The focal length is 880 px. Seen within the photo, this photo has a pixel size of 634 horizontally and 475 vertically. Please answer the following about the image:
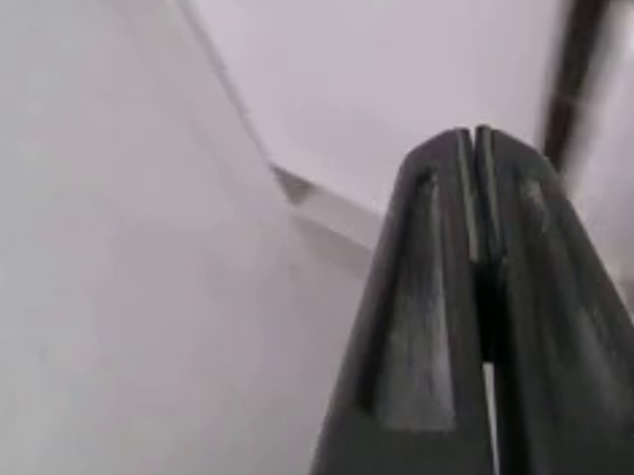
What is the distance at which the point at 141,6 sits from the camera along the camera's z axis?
3.591 feet

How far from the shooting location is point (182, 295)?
0.98m

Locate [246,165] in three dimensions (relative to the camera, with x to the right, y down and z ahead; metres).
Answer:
(-0.078, -0.082, 1.011)

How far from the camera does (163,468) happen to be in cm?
97.7

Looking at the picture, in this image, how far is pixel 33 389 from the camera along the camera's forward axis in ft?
3.35

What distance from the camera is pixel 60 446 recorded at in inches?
39.68

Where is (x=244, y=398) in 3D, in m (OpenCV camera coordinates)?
(-0.076, 0.171, 0.964)

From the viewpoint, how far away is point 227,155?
1.02 metres

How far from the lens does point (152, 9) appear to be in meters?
1.09

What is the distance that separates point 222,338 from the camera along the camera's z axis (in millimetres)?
969

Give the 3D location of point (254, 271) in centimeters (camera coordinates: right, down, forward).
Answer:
(-6.6, 3.6, 98.0)

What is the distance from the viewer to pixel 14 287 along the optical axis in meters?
1.03
